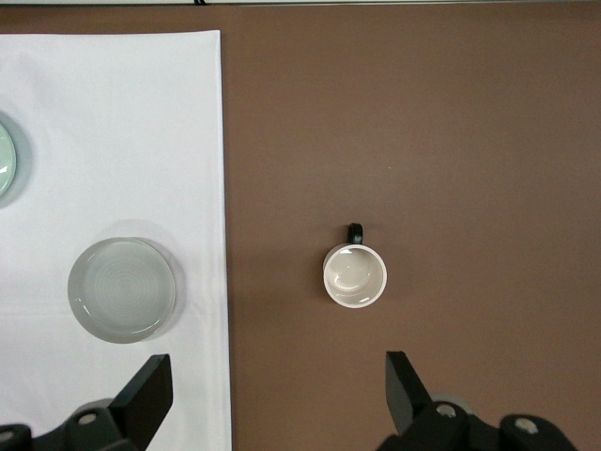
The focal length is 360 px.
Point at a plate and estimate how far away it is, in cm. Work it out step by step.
Pixel: (122, 284)
Edge pixels: (68, 290), (175, 290)
Size in pixels = 175 - 68 = 107 px
Physical size ≈ 18.8 cm
Distance from the camera = focal length × physical size / size in pixels = 360 × 18.8 / 107 = 63.3 cm
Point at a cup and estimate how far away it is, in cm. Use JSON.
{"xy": [355, 274], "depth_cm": 62.4}
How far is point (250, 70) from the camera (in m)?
0.612
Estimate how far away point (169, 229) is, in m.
0.625
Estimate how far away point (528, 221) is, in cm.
62.1
